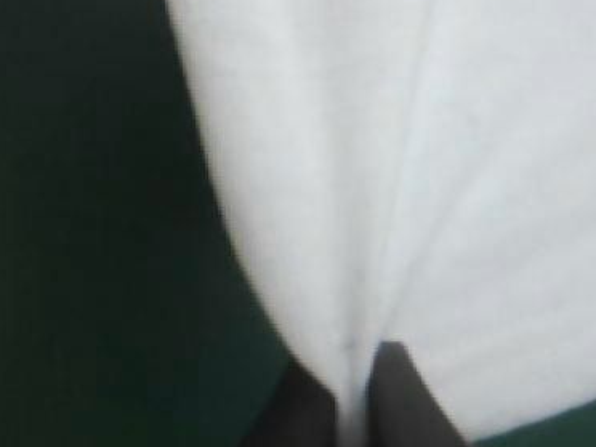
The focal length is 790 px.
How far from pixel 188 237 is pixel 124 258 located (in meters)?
0.018

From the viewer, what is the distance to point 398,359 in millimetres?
108

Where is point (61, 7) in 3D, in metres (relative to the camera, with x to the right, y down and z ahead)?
(-0.061, -0.056, 0.207)

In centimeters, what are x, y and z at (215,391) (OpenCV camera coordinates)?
(-2.4, 4.9, 23.4)

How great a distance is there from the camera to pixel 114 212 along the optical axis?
0.721 feet

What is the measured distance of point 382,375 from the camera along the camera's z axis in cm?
10.3

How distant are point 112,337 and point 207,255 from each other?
35 millimetres

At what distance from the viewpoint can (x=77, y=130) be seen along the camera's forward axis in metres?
0.214

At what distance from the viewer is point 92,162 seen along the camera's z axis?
216 mm

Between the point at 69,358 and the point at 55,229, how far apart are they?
0.037m

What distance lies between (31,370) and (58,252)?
0.113 ft

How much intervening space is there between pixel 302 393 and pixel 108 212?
13.3 centimetres

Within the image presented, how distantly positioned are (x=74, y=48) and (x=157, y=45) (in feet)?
0.069

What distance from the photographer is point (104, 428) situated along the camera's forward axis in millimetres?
233

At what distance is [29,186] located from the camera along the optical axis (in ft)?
0.708

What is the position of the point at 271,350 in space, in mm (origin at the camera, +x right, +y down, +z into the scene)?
(-8, 37, 233)

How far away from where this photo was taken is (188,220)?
8.76 inches

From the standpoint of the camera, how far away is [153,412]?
0.766ft
